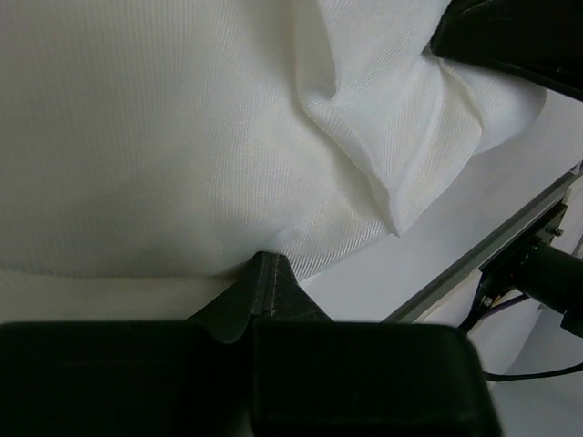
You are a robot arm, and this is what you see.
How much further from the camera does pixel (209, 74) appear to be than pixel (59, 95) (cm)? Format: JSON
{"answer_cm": 2.1}
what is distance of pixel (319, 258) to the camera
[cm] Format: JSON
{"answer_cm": 16.6}
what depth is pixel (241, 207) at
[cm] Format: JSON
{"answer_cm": 13.2}
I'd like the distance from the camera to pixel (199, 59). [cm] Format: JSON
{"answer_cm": 10.7}
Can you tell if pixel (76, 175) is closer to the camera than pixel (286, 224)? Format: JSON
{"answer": true}
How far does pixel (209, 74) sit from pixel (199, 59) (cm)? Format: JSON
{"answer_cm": 0.5}
